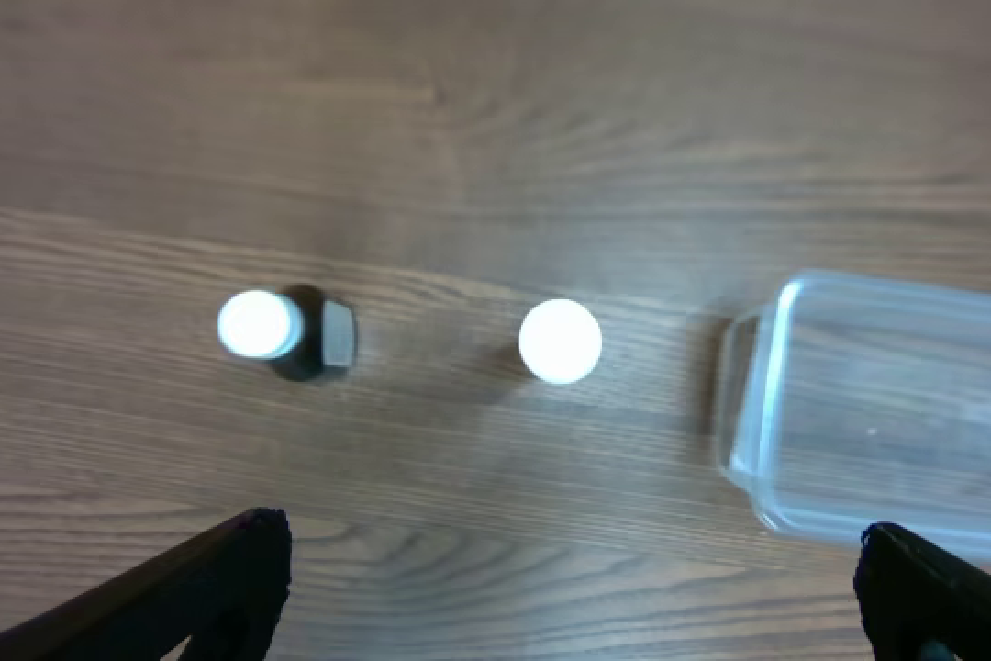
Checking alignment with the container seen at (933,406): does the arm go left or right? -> Right, as far as I can tell.
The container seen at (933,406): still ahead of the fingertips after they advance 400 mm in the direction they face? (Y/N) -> N
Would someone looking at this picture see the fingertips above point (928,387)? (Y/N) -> N.
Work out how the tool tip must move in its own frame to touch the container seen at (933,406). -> You'd move 246 mm to the right, 151 mm down and 269 mm forward.
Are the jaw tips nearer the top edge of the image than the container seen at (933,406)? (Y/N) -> N.
